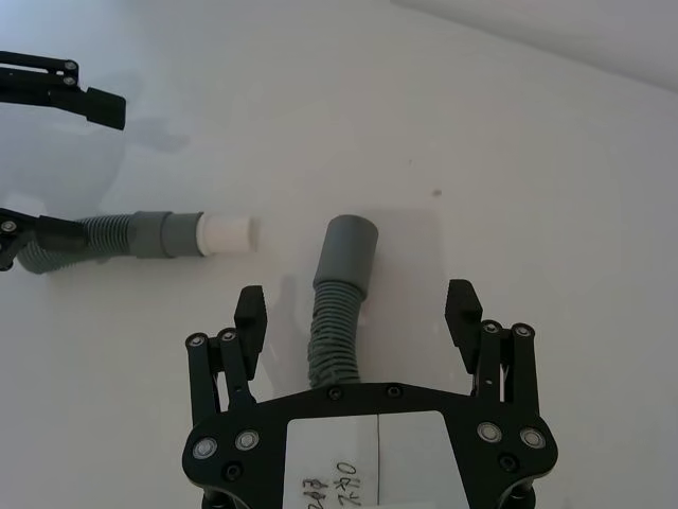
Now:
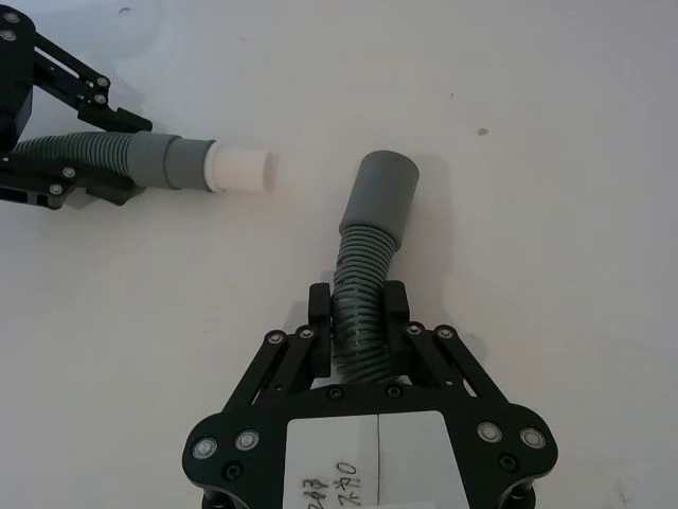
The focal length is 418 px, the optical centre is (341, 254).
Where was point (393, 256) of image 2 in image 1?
[361, 305]
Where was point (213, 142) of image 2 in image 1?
[202, 214]
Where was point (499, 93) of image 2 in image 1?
[449, 159]
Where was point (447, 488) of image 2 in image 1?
on the gripper
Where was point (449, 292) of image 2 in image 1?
[415, 334]
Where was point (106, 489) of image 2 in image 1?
out of view
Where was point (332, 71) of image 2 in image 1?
[305, 146]
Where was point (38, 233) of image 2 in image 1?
[46, 301]
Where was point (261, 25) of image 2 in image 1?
[243, 109]
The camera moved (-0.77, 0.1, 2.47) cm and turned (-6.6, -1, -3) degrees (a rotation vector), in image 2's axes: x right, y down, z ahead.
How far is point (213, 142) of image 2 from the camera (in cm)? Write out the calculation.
Same point in image 1: (202, 214)
Lens distortion: small
With the camera's turn undone = (202, 214) rotated by (6.6, 1, 3) degrees = (211, 158)
Disparity in y = 158 - 142 = 16 px
Pixels from centre = 158 - 254 = -96 px
Depth = (focal length * move down - pixels from centre * move ahead) / disparity = (418 * 0.1 - (-96) * 2.47) / 16 = (41.8 - (-237.12)) / 16 = 278.92 / 16 = 17.4 cm
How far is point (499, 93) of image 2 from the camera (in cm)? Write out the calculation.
Same point in image 1: (449, 159)
Lens distortion: small
With the camera's turn undone = (449, 159) rotated by (6.6, 1, 3) degrees = (467, 112)
Disparity in x = 467 - 499 = -32 px
Pixels from centre = 467 - 341 = 126 px
Depth = (focal length * move right - pixels from centre * move ahead) / disparity = (418 * (-0.77) - 126 * 2.47) / (-32) = (-321.86 - 311.22) / (-32) = -633.08 / (-32) = 19.8 cm
